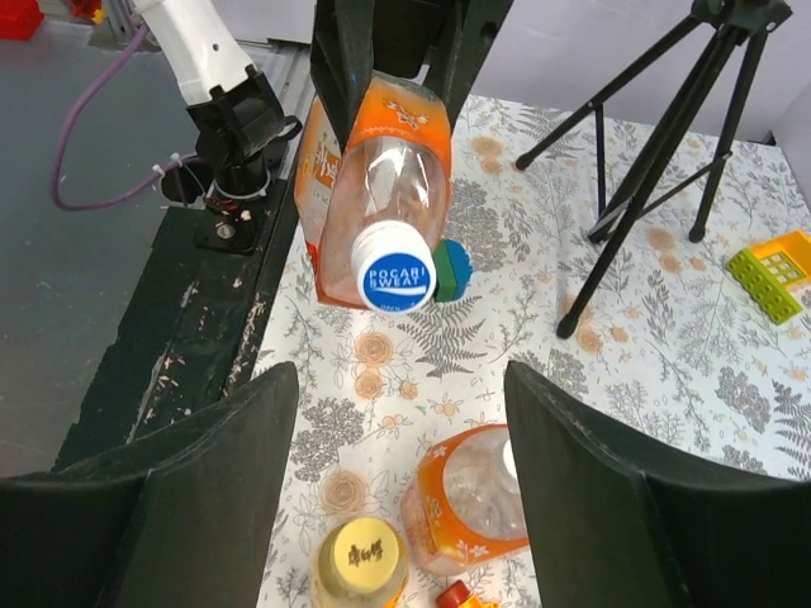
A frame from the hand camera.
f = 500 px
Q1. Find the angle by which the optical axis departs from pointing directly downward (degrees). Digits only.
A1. 33

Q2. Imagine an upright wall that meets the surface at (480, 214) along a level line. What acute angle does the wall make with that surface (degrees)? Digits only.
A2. 90

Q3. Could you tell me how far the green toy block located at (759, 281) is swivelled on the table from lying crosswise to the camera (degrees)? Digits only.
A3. 64

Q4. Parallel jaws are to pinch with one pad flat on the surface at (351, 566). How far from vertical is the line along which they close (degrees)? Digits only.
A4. 0

